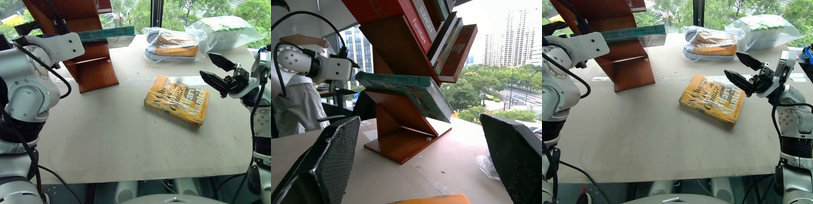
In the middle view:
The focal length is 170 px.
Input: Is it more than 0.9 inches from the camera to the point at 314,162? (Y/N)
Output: Y
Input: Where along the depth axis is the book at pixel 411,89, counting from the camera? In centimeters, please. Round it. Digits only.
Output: 35
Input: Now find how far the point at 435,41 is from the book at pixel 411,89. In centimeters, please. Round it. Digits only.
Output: 17
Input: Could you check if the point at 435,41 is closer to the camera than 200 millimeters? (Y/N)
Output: N
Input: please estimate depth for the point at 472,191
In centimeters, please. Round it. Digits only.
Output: 30
